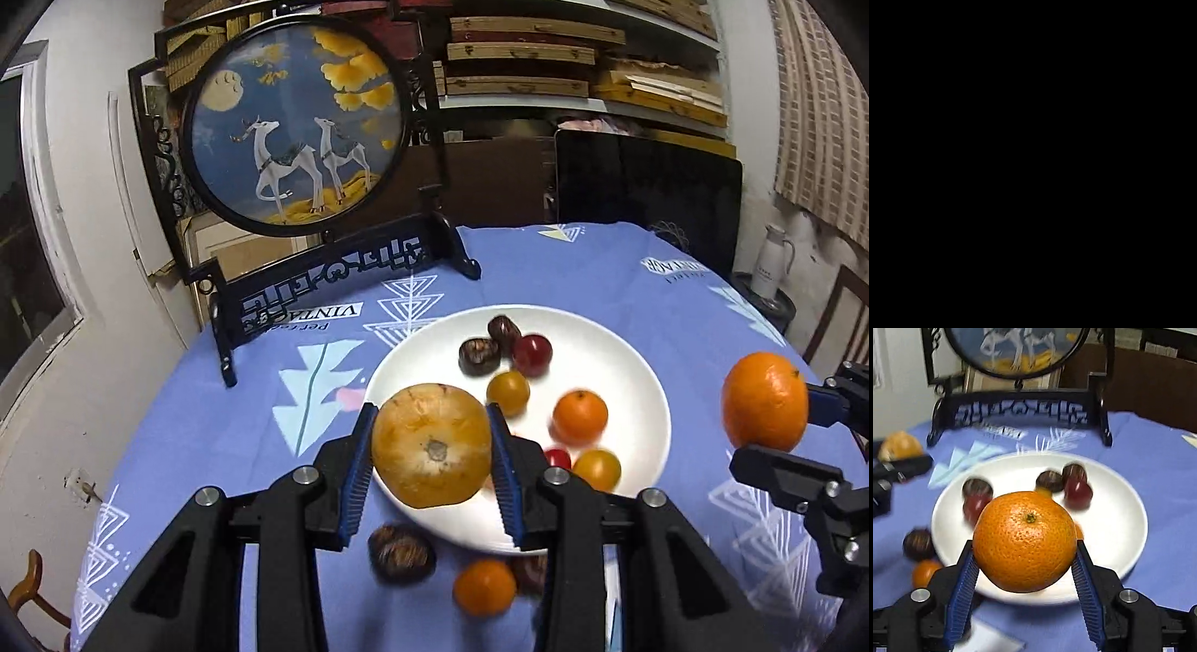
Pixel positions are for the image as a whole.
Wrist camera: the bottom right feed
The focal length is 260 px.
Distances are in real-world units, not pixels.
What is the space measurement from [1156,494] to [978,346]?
0.44 m

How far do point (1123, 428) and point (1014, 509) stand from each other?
53.6 centimetres

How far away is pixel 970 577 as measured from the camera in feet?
0.32

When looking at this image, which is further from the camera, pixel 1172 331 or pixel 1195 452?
pixel 1172 331

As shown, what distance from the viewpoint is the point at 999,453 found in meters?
0.47

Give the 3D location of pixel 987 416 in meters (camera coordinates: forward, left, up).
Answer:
(0.553, 0.107, 0.164)

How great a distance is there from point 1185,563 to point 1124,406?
101.8cm

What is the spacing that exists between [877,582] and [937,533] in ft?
0.31

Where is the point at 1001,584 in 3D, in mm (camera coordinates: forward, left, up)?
(100, 13, -39)

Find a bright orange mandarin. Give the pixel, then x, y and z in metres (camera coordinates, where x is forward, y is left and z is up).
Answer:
[1025,542], at (0.096, 0.004, -0.020)

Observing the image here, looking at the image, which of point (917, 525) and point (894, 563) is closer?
point (894, 563)

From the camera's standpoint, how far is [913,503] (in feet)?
1.17

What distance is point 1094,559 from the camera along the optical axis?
0.27m

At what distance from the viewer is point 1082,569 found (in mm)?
95

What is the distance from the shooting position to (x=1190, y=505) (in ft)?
1.11

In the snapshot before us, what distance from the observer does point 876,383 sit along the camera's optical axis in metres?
1.16

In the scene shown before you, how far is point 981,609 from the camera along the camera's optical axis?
22.8 cm

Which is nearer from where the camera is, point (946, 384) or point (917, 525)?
point (917, 525)
